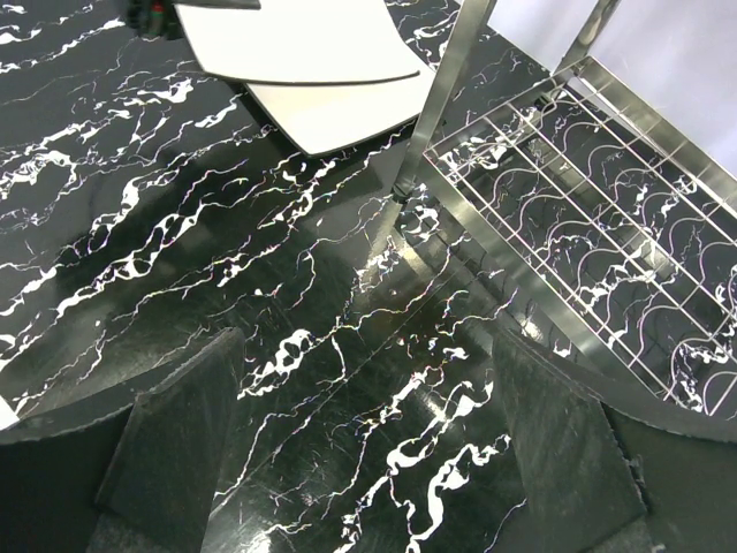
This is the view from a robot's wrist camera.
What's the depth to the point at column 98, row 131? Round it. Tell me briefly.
Looks like 0.45 m.
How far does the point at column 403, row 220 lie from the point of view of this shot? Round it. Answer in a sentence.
It's 0.47 m away.
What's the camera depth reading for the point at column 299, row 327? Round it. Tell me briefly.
0.40 m from the camera.
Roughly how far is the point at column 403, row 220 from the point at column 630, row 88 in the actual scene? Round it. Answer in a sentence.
They're about 0.35 m apart.
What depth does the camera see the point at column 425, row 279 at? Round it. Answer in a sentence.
That's 0.45 m.
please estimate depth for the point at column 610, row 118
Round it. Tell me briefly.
Roughly 0.59 m.
